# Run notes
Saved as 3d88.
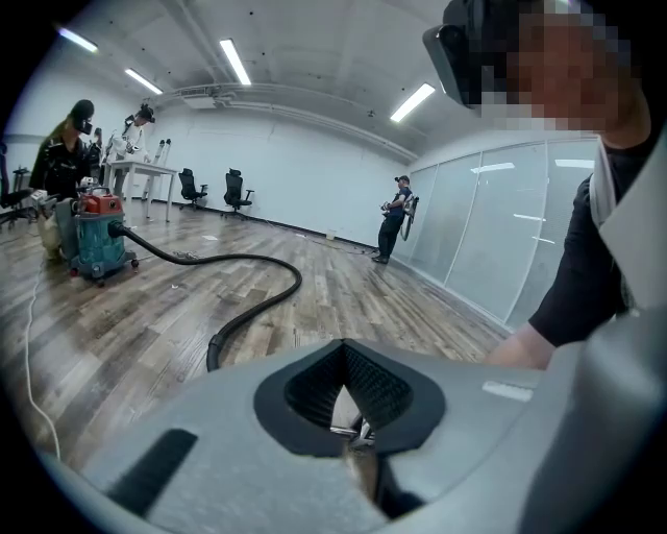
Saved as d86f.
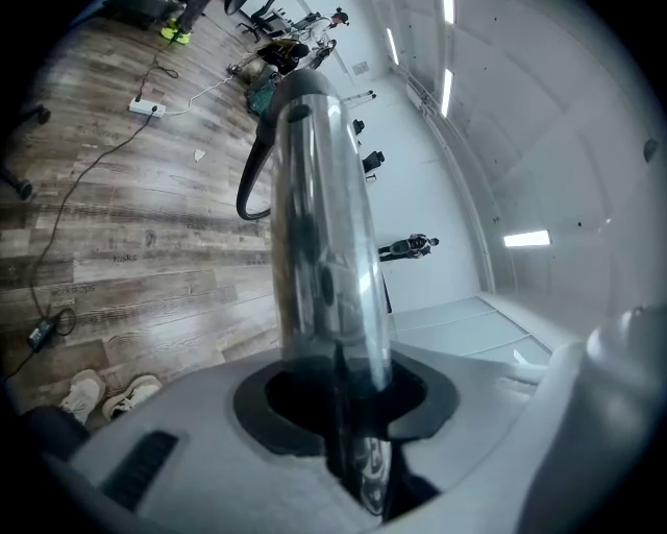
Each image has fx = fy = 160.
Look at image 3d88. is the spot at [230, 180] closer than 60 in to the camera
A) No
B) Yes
A) No
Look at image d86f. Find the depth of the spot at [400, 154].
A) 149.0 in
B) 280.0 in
A) 149.0 in
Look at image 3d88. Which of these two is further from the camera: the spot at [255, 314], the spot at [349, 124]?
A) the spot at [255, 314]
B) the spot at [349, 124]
B) the spot at [349, 124]
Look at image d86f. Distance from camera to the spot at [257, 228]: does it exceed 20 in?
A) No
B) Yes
B) Yes
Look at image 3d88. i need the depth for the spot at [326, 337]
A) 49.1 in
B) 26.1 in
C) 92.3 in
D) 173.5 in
B) 26.1 in
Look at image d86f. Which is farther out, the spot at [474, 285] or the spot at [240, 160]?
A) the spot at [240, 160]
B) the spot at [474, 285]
B) the spot at [474, 285]
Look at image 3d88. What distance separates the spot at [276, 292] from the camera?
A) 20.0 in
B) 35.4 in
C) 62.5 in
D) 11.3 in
B) 35.4 in
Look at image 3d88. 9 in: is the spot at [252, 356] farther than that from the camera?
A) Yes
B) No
A) Yes
